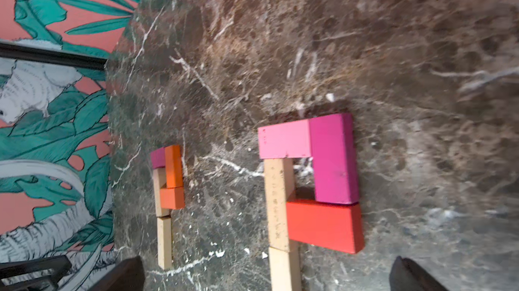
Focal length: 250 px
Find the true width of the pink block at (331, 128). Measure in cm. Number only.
3.2
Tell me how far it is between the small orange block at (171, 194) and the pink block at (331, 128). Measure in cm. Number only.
30.0
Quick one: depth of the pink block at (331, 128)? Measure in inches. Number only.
7.3
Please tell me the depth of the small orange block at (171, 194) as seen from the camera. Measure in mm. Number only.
393
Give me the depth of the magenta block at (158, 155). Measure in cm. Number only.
42.9
